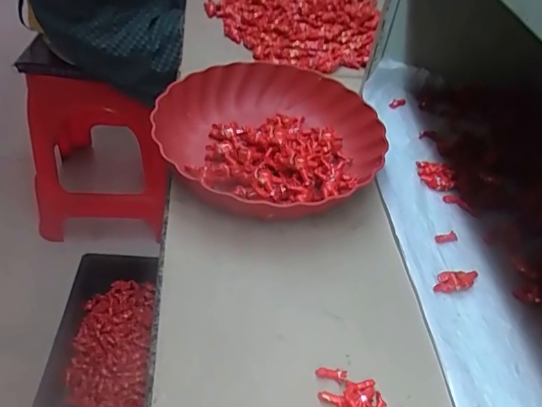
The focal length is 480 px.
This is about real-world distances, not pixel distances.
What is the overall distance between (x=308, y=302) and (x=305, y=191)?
0.368 feet

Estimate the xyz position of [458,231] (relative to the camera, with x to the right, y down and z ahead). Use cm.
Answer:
(18.4, 2.8, 47.5)

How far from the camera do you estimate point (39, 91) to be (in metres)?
1.109

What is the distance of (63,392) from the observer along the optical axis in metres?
1.020

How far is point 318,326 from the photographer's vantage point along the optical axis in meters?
0.403

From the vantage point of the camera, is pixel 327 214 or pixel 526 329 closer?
pixel 526 329

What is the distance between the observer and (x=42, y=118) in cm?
122.6

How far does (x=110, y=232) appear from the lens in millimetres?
1310

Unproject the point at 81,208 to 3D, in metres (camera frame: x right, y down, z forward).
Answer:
(-0.493, 0.013, 1.254)

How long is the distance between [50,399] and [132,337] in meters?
0.201

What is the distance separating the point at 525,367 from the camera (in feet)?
1.238

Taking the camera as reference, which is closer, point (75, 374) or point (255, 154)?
point (255, 154)

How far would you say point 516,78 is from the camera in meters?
0.620

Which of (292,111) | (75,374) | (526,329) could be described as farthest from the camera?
(75,374)

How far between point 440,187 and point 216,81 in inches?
11.09

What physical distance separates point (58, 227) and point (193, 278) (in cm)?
96.9

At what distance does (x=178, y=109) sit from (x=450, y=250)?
32.6cm

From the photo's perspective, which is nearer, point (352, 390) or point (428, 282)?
point (352, 390)

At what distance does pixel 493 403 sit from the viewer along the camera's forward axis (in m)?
0.358

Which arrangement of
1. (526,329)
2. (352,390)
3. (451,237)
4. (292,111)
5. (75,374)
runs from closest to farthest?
(352,390) → (526,329) → (451,237) → (292,111) → (75,374)

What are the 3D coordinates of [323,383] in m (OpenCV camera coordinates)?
(0.040, 0.137, 0.367)

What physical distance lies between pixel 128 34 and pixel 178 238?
2.046 feet

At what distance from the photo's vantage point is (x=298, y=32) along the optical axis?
705mm
